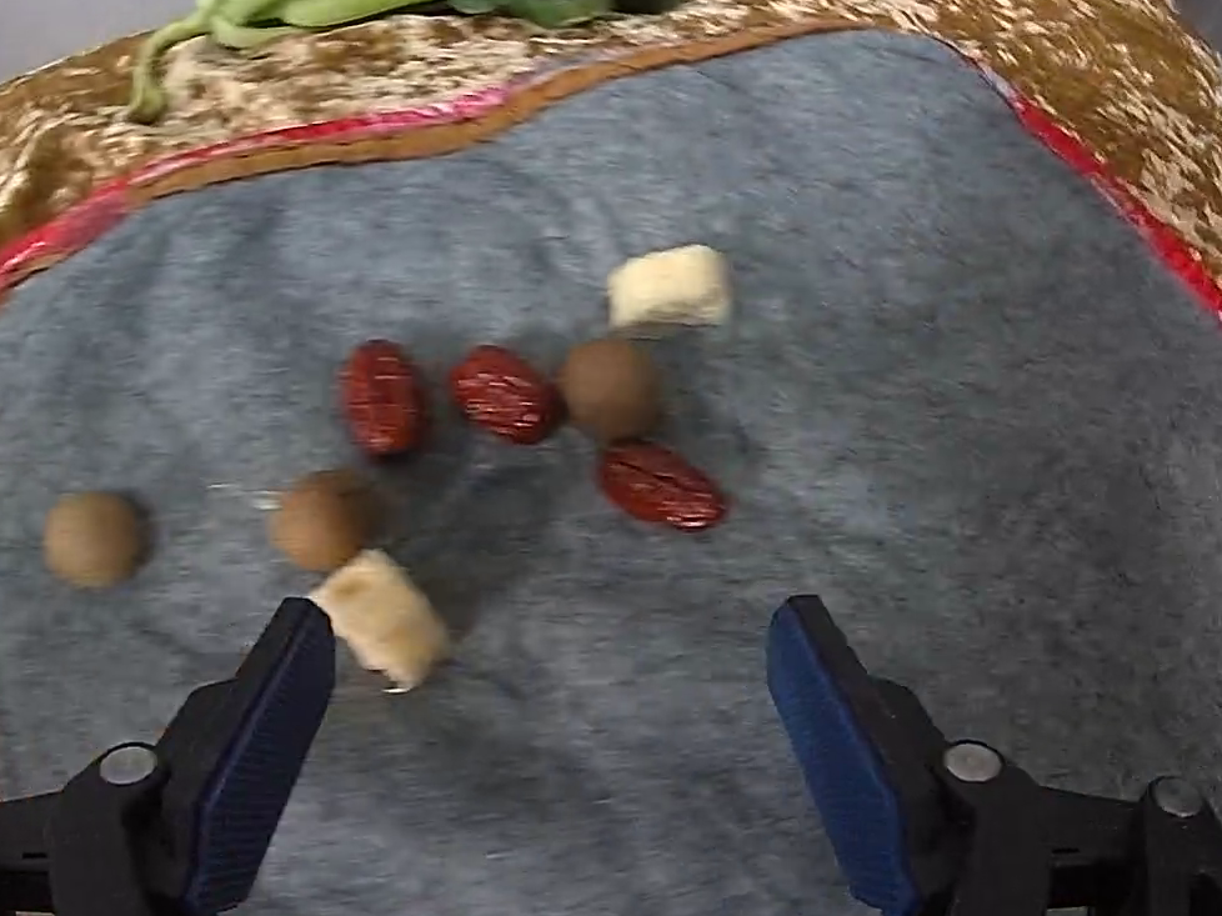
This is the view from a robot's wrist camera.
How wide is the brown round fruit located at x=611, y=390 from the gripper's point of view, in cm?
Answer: 2.2 centimetres.
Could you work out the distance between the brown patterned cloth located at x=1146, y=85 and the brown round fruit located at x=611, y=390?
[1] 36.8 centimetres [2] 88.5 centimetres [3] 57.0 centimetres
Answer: 1
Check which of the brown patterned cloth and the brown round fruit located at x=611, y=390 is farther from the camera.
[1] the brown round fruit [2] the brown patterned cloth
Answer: 2
